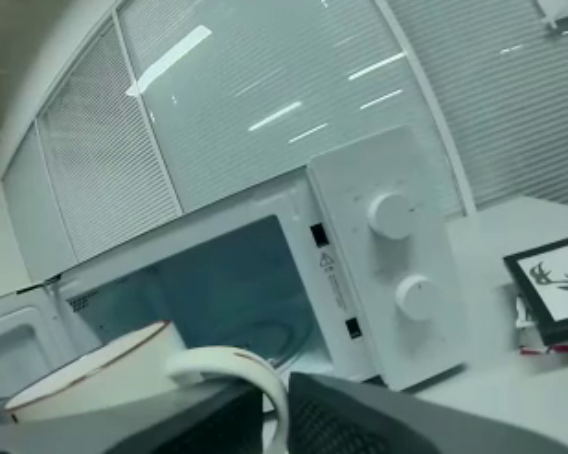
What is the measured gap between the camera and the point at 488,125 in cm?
75.6

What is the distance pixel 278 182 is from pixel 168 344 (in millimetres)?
194

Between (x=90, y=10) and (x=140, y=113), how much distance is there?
0.892m

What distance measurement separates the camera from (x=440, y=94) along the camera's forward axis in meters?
0.789

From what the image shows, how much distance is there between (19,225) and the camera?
198.4 cm

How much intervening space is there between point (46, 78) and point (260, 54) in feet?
5.587

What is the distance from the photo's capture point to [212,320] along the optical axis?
1.769 ft

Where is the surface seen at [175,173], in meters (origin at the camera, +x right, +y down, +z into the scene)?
(-0.489, -0.244, 1.197)

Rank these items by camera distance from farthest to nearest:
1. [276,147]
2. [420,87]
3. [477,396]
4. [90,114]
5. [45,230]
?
[45,230]
[90,114]
[276,147]
[420,87]
[477,396]

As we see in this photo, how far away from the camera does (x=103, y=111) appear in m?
1.310

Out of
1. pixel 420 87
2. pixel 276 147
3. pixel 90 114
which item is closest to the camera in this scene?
pixel 420 87

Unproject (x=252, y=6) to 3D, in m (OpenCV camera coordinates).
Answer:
(-0.117, -0.870, 0.931)

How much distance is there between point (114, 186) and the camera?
1366 mm

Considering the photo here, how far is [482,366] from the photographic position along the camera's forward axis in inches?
9.26

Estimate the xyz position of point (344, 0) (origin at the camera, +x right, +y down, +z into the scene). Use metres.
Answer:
(0.216, -0.797, 0.820)

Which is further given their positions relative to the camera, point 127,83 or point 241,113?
point 127,83

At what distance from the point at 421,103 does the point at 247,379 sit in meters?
0.966

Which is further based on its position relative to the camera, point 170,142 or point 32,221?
point 32,221

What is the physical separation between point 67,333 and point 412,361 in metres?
0.386

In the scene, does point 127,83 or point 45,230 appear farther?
point 45,230

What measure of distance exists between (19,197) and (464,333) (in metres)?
3.052

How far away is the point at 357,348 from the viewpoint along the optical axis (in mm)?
270

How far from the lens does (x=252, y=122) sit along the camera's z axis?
102.3 cm
